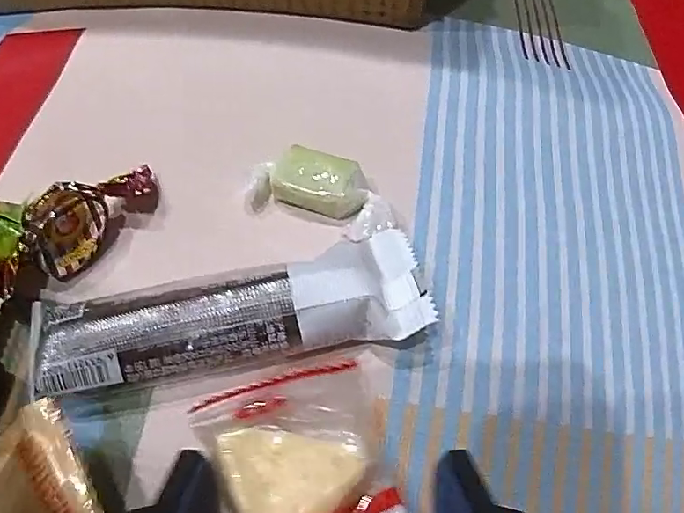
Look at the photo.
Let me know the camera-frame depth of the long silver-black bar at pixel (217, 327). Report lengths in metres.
0.122 metres
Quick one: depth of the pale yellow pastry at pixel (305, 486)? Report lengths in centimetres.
11.4 centimetres
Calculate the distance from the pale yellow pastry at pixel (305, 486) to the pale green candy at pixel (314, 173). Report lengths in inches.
3.3 inches
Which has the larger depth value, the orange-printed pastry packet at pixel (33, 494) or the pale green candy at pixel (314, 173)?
the pale green candy
